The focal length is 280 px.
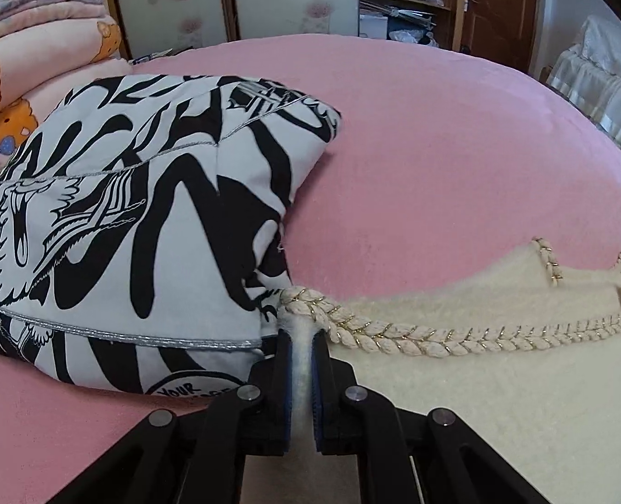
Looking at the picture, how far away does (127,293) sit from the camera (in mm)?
87

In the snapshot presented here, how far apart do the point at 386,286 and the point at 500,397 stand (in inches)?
3.40

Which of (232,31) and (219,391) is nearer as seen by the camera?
(219,391)

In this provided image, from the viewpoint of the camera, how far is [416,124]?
11.40 inches

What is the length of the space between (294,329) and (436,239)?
0.366 feet

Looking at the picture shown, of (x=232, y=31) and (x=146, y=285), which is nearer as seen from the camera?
(x=146, y=285)

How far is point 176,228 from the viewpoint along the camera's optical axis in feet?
0.330

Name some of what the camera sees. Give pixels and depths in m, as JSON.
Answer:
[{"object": "folded black-and-white printed garment", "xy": [136, 232], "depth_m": 0.100}, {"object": "cream fluffy garment", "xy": [503, 392], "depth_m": 0.099}]

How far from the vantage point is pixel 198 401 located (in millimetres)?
105

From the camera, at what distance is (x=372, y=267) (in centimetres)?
16.0

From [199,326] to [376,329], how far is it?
0.268ft

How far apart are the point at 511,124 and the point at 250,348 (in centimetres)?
47.9

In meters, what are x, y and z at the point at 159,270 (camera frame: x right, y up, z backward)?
(-0.054, -0.006, -0.091)

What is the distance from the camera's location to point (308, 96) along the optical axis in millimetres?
198

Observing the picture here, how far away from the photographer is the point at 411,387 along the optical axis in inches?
4.20

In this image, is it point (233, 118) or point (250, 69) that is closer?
point (233, 118)

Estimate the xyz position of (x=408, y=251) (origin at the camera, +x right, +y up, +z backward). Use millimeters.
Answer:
(60, 1, -167)

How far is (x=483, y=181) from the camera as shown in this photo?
0.219 metres
